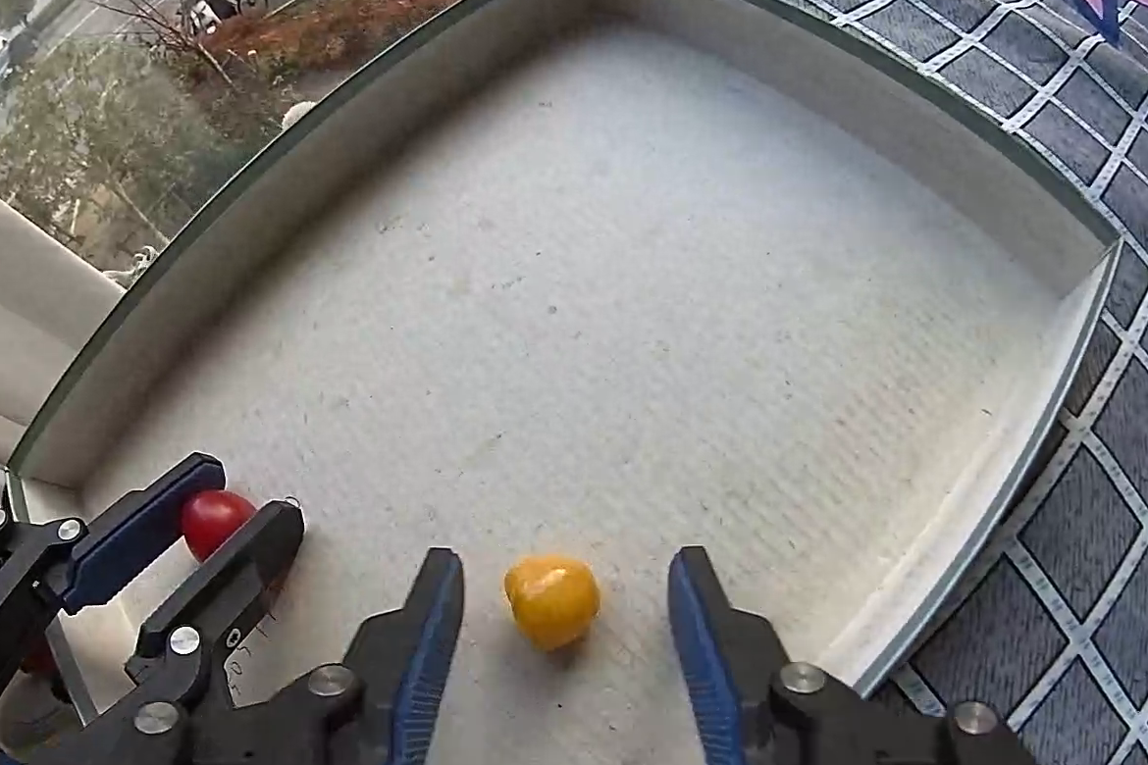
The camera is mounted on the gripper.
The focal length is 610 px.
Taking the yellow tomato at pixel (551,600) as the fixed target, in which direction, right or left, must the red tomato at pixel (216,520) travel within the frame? right
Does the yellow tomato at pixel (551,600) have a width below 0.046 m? Yes
